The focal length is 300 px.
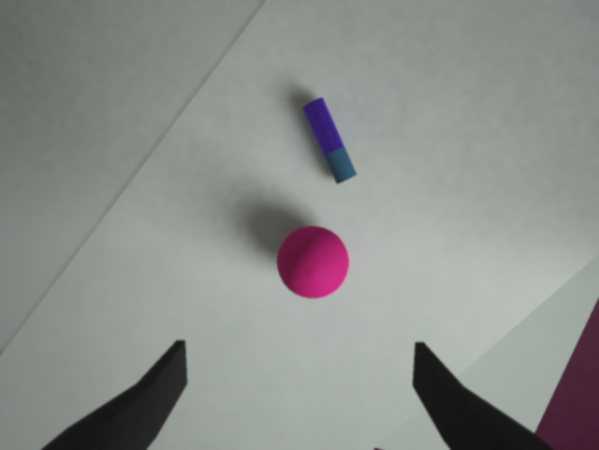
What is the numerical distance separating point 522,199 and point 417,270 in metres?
0.103

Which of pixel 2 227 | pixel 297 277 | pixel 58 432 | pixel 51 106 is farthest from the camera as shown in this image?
pixel 58 432

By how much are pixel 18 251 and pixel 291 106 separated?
0.283 metres

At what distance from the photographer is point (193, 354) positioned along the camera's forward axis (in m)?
0.286

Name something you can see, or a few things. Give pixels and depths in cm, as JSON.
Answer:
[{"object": "ball", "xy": [313, 262], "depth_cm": 20.6}, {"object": "battery", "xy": [328, 140], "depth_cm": 22.7}]

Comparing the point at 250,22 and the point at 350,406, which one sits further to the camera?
the point at 350,406

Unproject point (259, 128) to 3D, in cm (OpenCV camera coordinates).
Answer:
(-3.3, -7.9, 24.5)

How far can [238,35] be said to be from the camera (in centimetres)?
23.3

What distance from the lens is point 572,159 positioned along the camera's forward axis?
240 mm

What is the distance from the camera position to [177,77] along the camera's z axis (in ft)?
0.789

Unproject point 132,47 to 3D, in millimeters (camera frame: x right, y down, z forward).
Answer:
(-134, -142, 237)

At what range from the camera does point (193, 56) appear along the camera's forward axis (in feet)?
0.777

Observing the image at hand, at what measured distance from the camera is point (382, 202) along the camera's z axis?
25.2 centimetres

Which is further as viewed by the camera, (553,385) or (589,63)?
(553,385)

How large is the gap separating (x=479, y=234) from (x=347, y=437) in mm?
234

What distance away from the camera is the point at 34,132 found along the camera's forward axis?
25.3 centimetres

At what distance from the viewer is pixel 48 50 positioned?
24.0 cm

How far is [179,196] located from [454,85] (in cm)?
24.3
